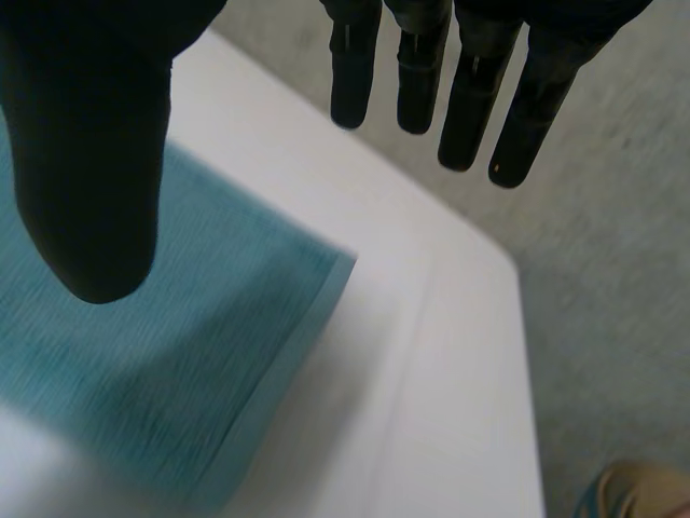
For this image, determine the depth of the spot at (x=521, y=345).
That's 18 in.
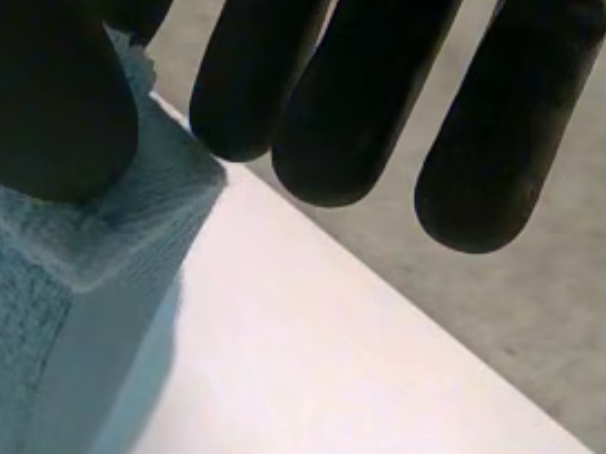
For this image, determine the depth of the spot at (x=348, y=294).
That's 23 in.
